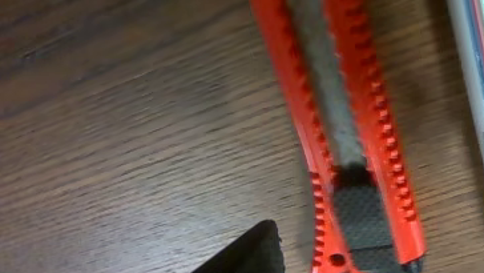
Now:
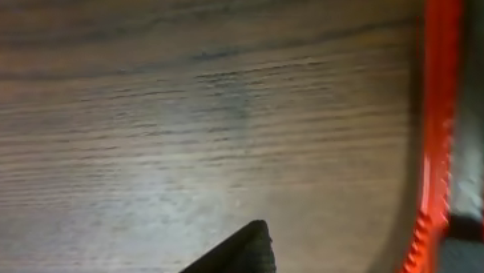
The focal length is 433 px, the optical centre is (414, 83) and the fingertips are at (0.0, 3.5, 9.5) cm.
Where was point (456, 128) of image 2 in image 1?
[313, 84]
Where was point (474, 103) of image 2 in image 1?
[319, 57]
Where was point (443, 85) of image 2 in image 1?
[282, 47]
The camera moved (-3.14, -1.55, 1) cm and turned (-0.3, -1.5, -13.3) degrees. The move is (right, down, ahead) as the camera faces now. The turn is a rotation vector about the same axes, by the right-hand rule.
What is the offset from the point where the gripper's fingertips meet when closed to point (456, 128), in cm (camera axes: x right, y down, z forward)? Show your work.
Match in image 1: (313, 84)
Lens distortion: small
Corrected for the turn = (313, 84) rotated by (0.3, 1.5, 13.3) degrees = (327, 60)
Disparity in x = 327 − 456 = -129 px
Pixels from centre = 327 − 414 = -87 px
Depth = (focal length × move right − pixels from centre × move ahead) / disparity = (433 × (-3.14) − (-87) × 1) / (-129) = (-1359.62 − (-87)) / (-129) = -1272.62 / (-129) = 9.9 cm
Right of the camera = (x − centre x) × depth / focal length = (456 − 414) × 9.9 / 433 = 1.0 cm
Down from the camera = (y − centre y) × depth / focal length = (128 − 83) × 9.9 / 433 = 1.0 cm
From the fingertips = (right, down, depth) − fingertips = (1.0, 1.0, 9.9) − (0.0, 3.5, 9.5) = (1.0, -2.5, 0.4) cm
Between the fingers? no
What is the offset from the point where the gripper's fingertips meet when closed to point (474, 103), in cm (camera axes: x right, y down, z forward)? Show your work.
Match in image 1: (319, 57)
Lens distortion: small
Corrected for the turn = (319, 57) rotated by (0.3, 1.5, 13.3) degrees = (339, 35)
Disparity in x = 339 − 474 = -135 px
Pixels from centre = 339 − 414 = -75 px
Depth = (focal length × move right − pixels from centre × move ahead) / disparity = (433 × (-3.14) − (-75) × 1) / (-135) = (-1359.62 − (-75)) / (-135) = -1284.62 / (-135) = 9.5 cm
Right of the camera = (x − centre x) × depth / focal length = (474 − 414) × 9.5 / 433 = 1.3 cm
Down from the camera = (y − centre y) × depth / focal length = (103 − 83) × 9.5 / 433 = 0.4 cm
From the fingertips = (right, down, depth) − fingertips = (1.3, 0.4, 9.5) − (0.0, 3.5, 9.5) = (1.3, -3.1, 0.0) cm
Between the fingers? no
